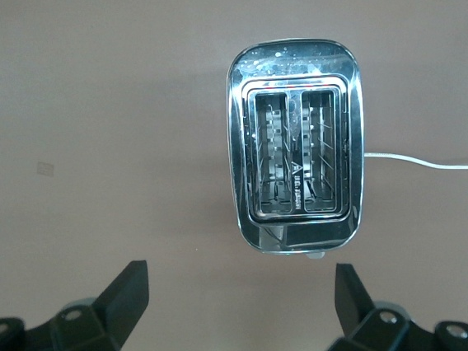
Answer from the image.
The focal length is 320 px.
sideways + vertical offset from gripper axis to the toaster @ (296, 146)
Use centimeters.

Right by 4.8 cm and up by 4.5 cm.

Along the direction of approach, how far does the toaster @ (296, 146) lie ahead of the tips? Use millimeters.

213 mm.

